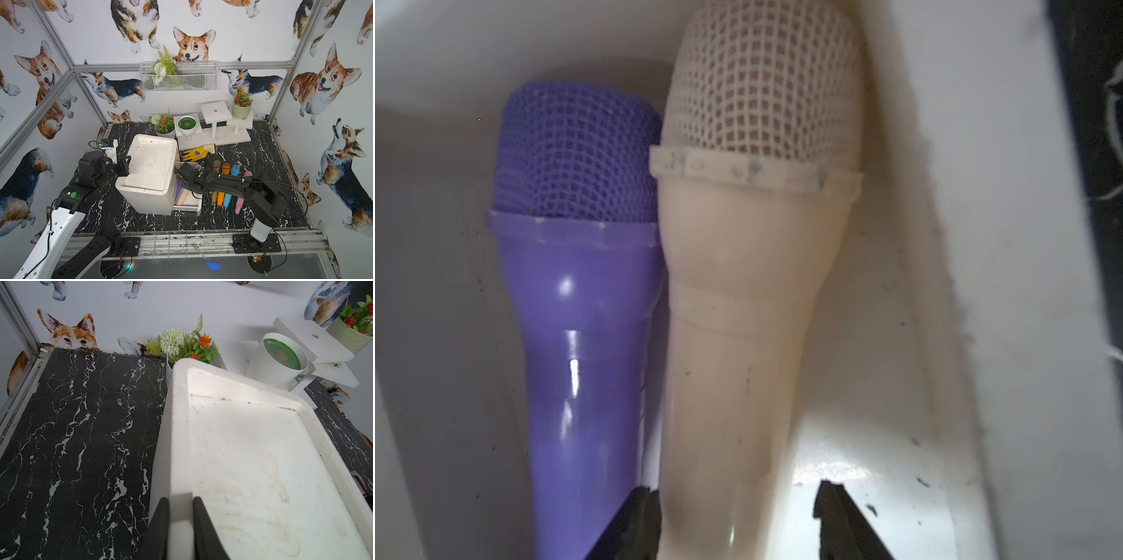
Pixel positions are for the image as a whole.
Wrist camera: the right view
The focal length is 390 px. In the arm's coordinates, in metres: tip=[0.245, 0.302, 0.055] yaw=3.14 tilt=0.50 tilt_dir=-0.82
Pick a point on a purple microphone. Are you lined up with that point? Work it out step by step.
Purple microphone: pixel (578, 292)
Where the gripper would land: (787, 422)
Offset right in the picture ≈ -0.041 m
Offset up in the picture ≈ 0.048 m
Picture right, in the arm's axes = (cos(yaw), sin(yaw)) = (cos(3.14), sin(3.14)) = (-1.000, 0.002)
Picture up, in the arm's axes = (-sin(yaw), cos(yaw)) = (-0.002, -1.000)
Move = offset right * picture right + offset up * picture up = -0.041 * (-1.000, 0.002) + 0.048 * (-0.002, -1.000) = (0.041, -0.048) m
New position = tip + move = (0.245, 0.302) + (0.041, -0.048) = (0.286, 0.254) m
Length of the move = sqrt(0.041^2 + (-0.048)^2) = 0.063 m
Lined up (within 0.02 m)? 0.063 >= 0.02, so no
